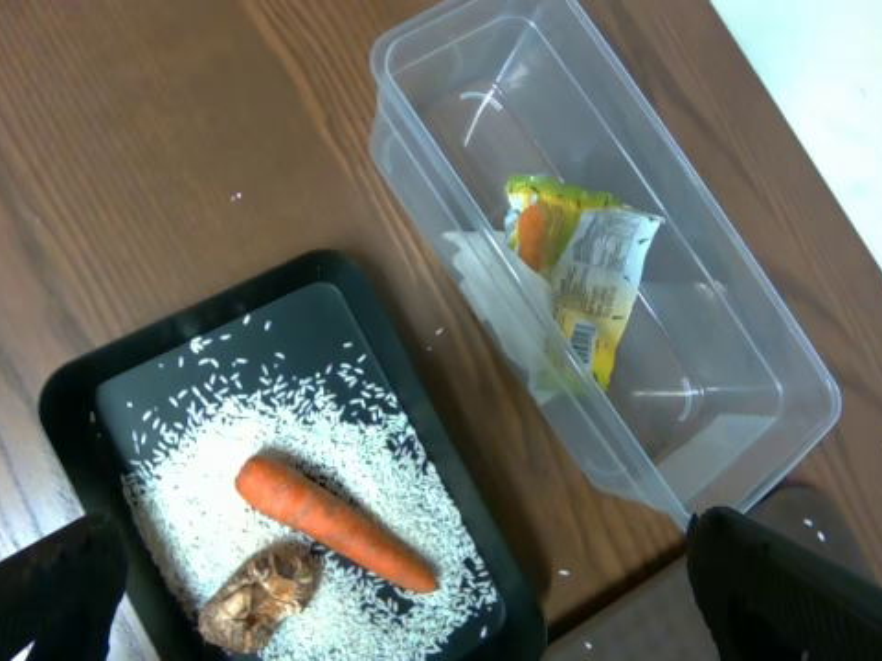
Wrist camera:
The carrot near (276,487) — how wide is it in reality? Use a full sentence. A grasp on the carrot near (276,487) requires a jaw opening of about 2.5 cm.
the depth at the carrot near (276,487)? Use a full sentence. From the viewpoint of this photo, the carrot near (276,487) is 33.2 cm away.
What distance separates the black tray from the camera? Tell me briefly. The scene depth at the black tray is 33.5 cm.
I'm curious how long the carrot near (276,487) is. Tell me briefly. Lengthwise, the carrot near (276,487) comes in at around 12.9 cm.
